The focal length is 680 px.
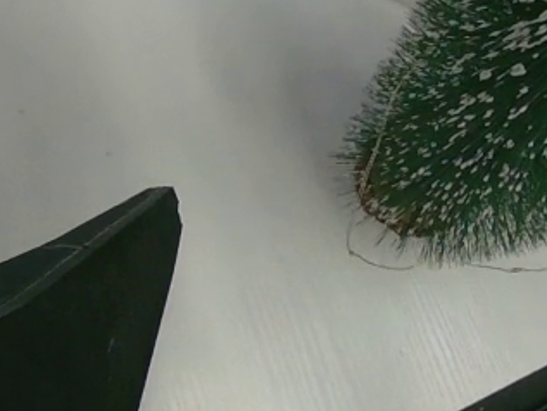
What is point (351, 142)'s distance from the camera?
429mm

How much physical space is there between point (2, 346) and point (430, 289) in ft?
1.217

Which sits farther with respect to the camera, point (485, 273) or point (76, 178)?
point (485, 273)

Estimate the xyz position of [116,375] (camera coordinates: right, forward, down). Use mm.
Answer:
(-26, 124, 29)

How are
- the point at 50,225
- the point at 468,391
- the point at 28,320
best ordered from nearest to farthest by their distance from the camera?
1. the point at 28,320
2. the point at 50,225
3. the point at 468,391

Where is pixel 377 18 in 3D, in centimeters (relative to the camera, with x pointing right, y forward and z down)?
(7.1, 44.7, -12.8)

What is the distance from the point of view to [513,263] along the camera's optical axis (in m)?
0.445

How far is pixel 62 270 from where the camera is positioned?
0.104 meters

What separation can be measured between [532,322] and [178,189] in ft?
0.808

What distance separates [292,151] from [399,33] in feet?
0.374

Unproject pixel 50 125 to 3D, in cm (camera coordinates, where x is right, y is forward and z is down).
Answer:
(-12.6, 40.1, -4.7)

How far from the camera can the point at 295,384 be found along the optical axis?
41.0 centimetres

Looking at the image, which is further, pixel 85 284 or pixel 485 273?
pixel 485 273

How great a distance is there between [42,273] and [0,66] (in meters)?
0.333

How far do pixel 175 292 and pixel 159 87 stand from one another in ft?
0.400

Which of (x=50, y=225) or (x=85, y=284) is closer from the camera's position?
(x=85, y=284)

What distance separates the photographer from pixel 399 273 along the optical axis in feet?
1.410

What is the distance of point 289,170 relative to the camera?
424 mm

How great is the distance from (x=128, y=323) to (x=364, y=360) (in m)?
0.312

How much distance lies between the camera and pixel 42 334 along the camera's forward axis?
0.319 feet

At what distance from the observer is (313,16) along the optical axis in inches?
17.27

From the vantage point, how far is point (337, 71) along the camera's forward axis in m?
0.437

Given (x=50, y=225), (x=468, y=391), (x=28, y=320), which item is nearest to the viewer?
(x=28, y=320)
